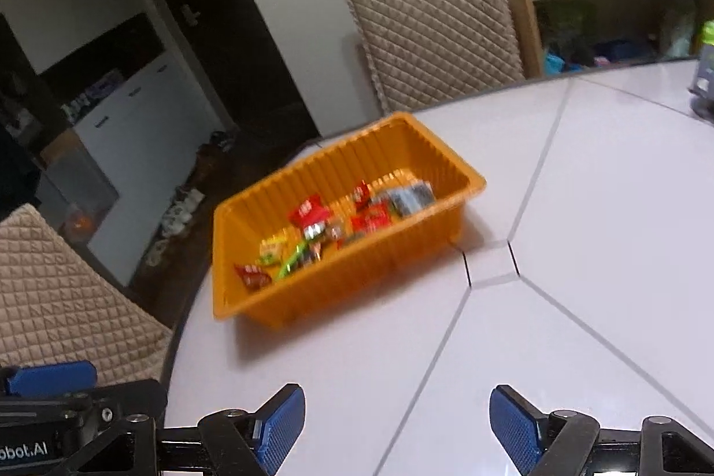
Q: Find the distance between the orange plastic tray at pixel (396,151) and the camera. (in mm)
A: About 528mm
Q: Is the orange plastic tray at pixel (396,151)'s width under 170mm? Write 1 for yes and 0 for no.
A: 0
